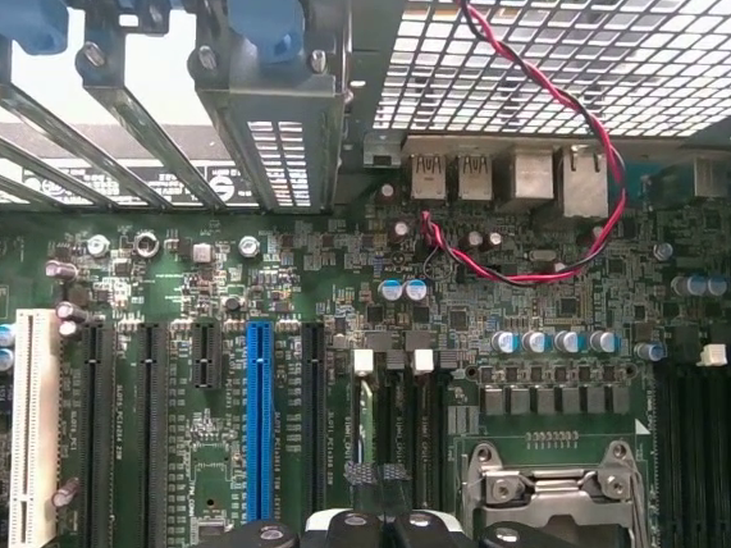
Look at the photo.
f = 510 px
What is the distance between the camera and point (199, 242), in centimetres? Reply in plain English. The camera is separated from point (199, 242) by 19.8 cm.
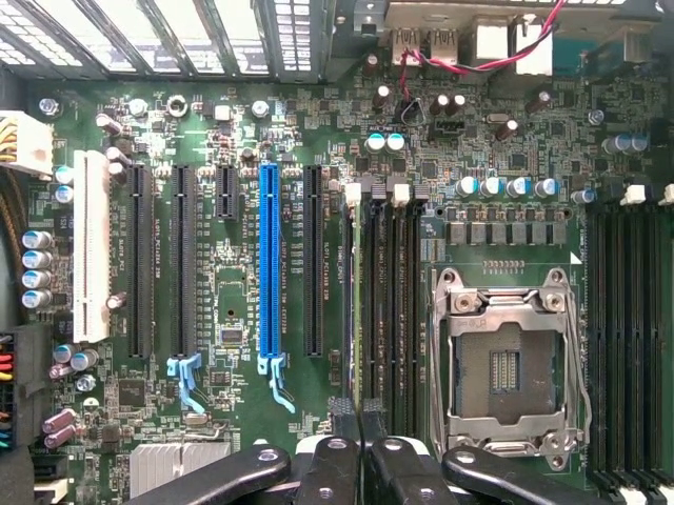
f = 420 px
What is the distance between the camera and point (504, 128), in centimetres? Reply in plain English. The camera is separated from point (504, 128) by 20.1 cm.
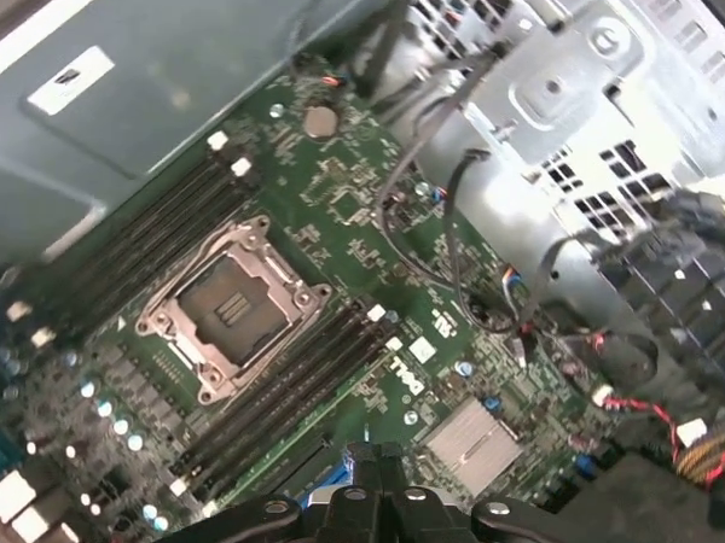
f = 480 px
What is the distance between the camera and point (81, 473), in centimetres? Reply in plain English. The camera is separated from point (81, 473) by 27.3 cm.
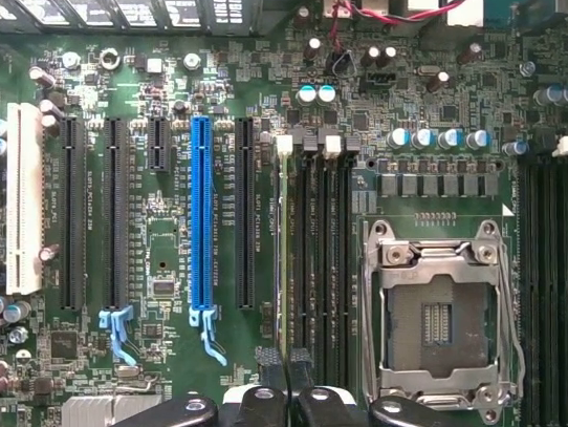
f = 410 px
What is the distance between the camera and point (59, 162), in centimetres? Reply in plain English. The camera is separated from point (59, 162) by 19.2 cm.
